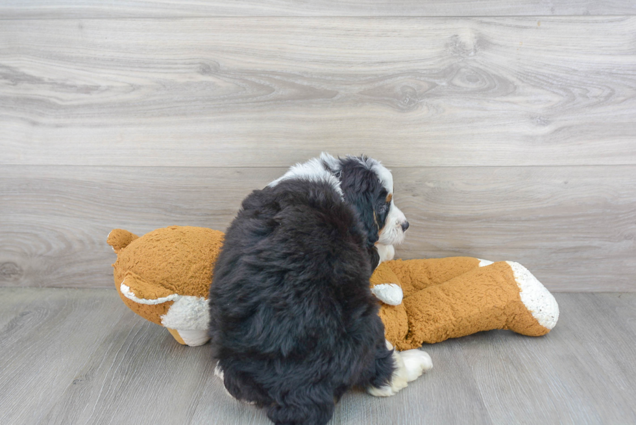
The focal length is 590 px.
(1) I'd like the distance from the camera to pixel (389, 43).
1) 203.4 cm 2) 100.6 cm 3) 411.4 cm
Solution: 2
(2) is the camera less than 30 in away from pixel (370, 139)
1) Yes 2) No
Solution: 2
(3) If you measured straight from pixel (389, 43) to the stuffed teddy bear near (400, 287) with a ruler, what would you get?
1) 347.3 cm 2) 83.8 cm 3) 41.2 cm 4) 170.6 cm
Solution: 3
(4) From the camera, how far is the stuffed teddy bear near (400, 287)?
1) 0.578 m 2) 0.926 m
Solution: 2
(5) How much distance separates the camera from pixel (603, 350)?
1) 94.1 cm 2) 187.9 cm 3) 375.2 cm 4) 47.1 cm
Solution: 1
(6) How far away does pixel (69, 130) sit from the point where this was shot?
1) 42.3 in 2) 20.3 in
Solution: 1
